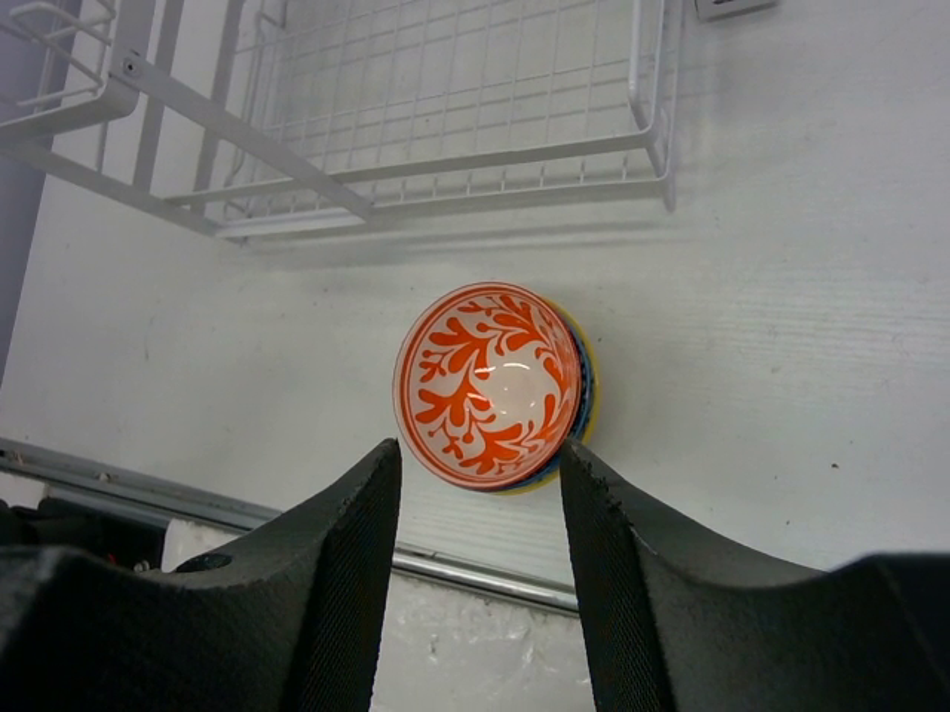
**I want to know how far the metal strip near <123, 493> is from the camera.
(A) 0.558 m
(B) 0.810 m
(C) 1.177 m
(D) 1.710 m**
(A) 0.558 m

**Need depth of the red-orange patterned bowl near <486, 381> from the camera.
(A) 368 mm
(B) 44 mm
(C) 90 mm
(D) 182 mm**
(A) 368 mm

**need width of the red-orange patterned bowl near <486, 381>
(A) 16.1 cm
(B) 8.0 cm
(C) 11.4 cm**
(C) 11.4 cm

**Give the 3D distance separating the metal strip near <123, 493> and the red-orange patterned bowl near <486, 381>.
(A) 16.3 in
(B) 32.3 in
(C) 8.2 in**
(A) 16.3 in

